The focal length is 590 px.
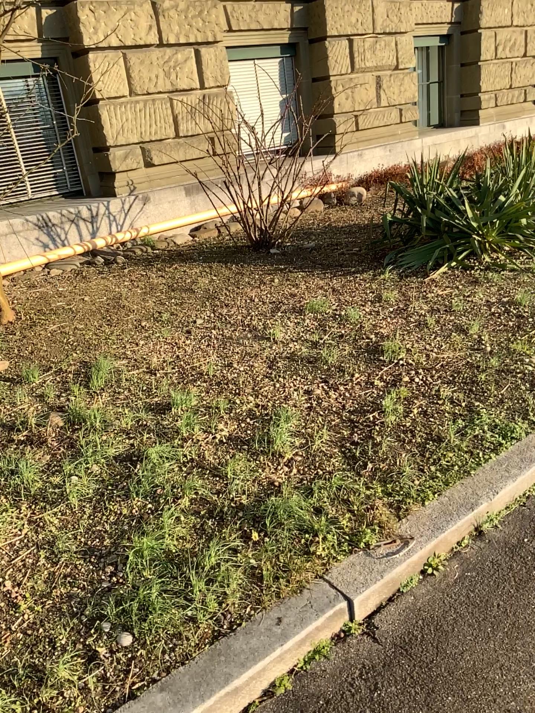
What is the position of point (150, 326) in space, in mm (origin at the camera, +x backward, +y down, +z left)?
(-4047, -157, 794)

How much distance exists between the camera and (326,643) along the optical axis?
1.76m

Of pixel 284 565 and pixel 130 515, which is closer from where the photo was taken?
pixel 284 565

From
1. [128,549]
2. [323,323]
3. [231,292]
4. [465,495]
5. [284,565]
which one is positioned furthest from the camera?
[231,292]

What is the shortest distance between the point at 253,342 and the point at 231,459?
1327mm

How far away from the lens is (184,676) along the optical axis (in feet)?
5.27

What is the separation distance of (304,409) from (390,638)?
1260 millimetres

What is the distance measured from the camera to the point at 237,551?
2.00m

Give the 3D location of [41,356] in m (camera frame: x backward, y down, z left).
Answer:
(-3.61, 0.05, 1.37)

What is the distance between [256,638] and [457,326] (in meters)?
2.50

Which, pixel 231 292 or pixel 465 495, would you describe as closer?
pixel 465 495

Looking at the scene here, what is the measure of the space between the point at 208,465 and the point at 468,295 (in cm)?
250

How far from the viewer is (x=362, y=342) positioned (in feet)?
11.7

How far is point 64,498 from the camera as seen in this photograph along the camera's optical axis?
235 cm

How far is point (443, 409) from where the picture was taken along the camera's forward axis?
2.76m

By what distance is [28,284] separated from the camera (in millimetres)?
4949

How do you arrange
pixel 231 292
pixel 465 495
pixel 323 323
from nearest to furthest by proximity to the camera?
1. pixel 465 495
2. pixel 323 323
3. pixel 231 292

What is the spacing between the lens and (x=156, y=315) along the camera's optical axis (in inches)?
167

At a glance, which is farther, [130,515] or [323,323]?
[323,323]

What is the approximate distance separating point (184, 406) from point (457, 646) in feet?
5.36

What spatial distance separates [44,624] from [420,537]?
124 centimetres

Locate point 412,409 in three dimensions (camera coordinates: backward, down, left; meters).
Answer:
(-2.78, 0.29, -0.69)

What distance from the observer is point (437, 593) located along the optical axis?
6.21 ft
